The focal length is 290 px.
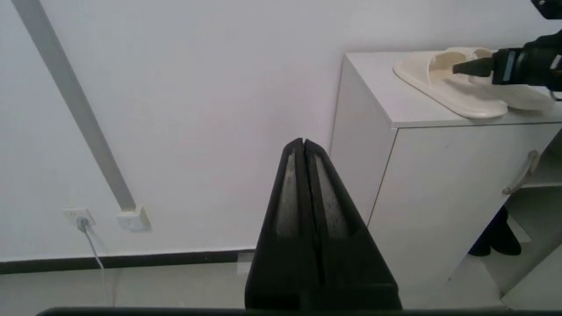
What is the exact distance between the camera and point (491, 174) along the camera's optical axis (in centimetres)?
43.3

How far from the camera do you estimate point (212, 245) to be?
3.065ft

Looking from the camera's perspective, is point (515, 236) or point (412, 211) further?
point (515, 236)

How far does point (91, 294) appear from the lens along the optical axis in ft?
3.000

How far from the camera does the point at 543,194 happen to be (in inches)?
26.09

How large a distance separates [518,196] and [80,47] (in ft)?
3.416

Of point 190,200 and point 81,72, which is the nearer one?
point 81,72

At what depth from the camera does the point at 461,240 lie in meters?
0.559

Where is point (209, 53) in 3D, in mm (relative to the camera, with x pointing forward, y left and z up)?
(541, 134, 203)

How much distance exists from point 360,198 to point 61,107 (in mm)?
621

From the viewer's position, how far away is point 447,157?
0.397m

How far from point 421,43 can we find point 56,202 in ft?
3.156

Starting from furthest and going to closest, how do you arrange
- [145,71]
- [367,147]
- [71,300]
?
[71,300] > [145,71] > [367,147]

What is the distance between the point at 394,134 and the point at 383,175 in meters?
0.068

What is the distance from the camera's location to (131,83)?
56.6 centimetres

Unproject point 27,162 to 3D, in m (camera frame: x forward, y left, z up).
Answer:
(0.671, 0.596, -0.003)

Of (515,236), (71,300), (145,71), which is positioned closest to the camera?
(145,71)

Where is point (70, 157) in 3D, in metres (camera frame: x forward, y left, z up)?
(0.670, 0.494, 0.009)

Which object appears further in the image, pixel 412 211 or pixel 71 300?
pixel 71 300

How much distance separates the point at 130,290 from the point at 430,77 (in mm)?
1026

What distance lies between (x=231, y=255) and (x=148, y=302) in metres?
0.281

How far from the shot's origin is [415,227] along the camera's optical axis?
1.660 ft

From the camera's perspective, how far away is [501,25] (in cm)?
55.7
